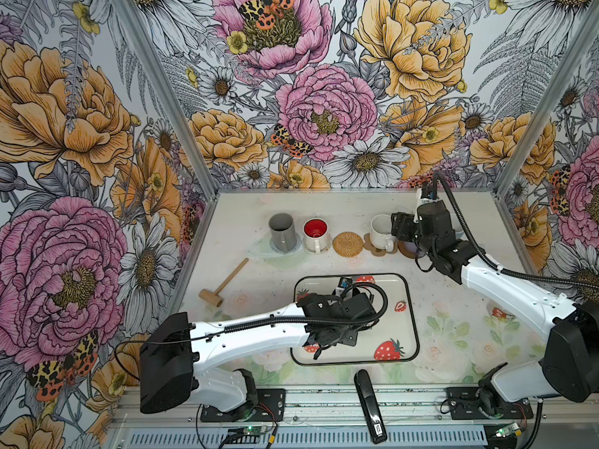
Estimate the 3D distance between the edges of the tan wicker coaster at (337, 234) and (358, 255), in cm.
10.9
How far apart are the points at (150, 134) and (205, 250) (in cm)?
40.4
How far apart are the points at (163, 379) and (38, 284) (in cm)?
37.3
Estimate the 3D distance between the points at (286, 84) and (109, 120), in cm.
48.1
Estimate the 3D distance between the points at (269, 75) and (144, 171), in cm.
46.0
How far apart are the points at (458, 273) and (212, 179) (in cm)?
103.6
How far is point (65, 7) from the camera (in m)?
0.622
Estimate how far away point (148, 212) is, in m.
0.878
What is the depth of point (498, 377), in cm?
63.4
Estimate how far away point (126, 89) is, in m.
0.797
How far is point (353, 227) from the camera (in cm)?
114.8
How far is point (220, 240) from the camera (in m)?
1.088
